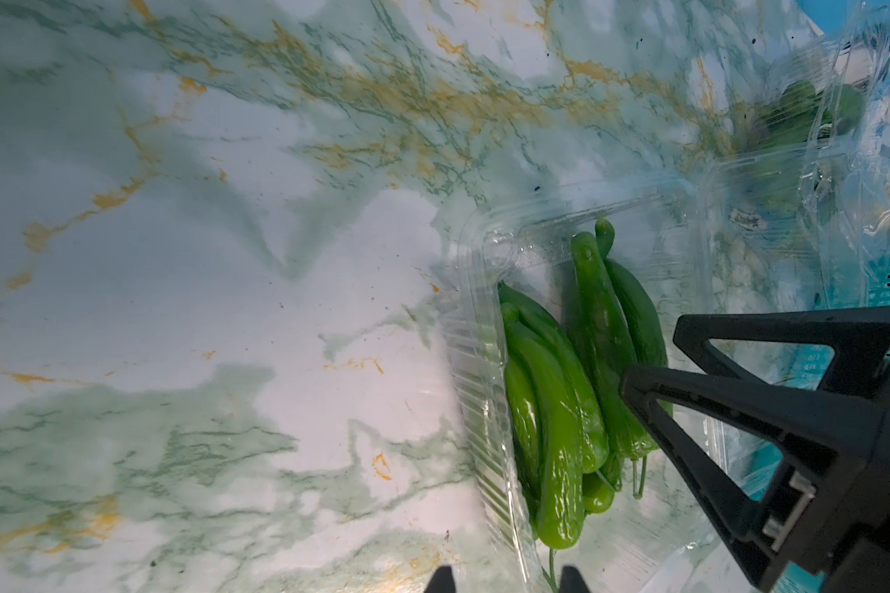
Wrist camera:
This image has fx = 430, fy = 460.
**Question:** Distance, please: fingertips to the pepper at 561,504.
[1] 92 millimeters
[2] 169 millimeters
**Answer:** 1

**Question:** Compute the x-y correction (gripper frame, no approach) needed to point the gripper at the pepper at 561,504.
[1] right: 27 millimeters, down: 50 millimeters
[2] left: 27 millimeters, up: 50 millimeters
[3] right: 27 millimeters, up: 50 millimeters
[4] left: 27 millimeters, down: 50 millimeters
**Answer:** 1

